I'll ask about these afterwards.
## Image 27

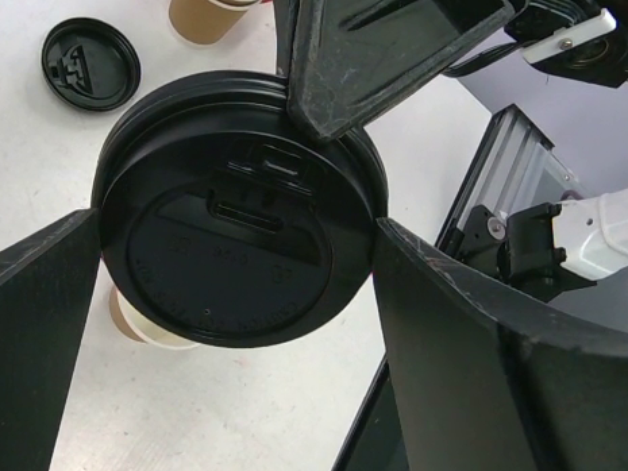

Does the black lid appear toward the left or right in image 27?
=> left
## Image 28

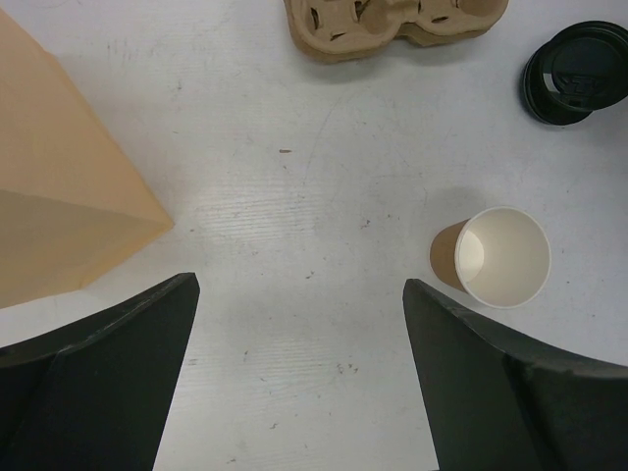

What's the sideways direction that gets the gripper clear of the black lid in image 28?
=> left
